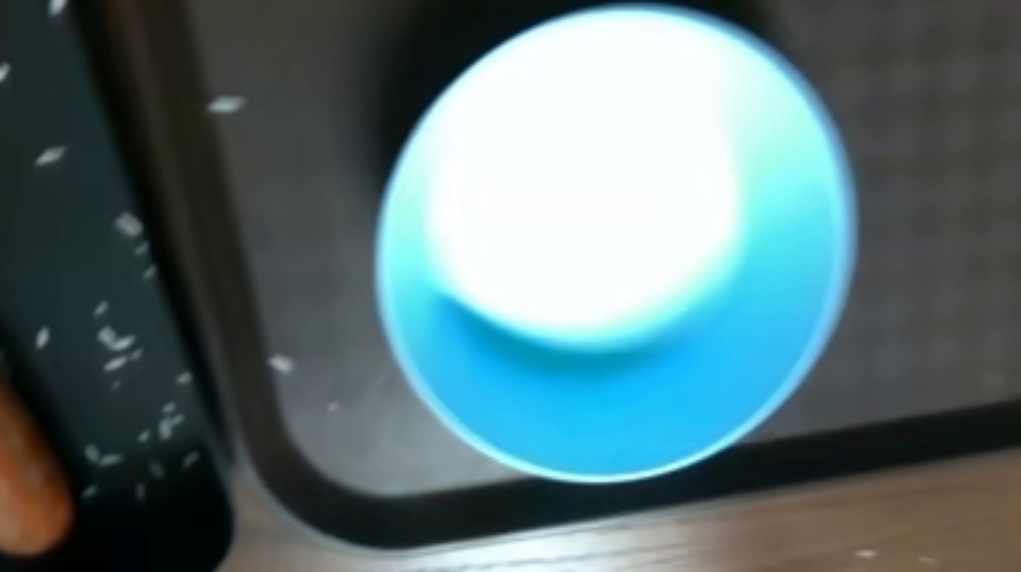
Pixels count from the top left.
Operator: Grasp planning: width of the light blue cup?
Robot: Approximately 120 mm
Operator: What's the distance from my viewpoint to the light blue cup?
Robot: Approximately 279 mm
